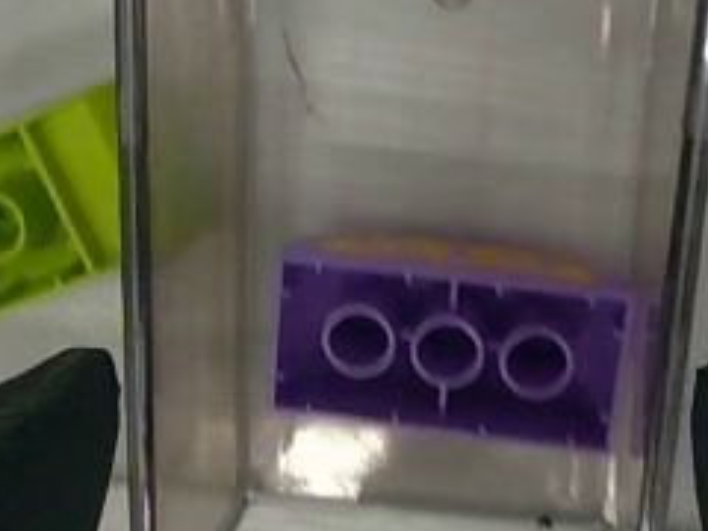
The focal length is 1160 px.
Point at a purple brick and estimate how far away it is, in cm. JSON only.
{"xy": [438, 337], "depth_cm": 20.8}
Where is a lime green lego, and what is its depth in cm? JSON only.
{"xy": [13, 213], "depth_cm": 20.7}
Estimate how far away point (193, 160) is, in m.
0.20
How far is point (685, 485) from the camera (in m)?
0.23
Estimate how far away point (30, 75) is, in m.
0.22
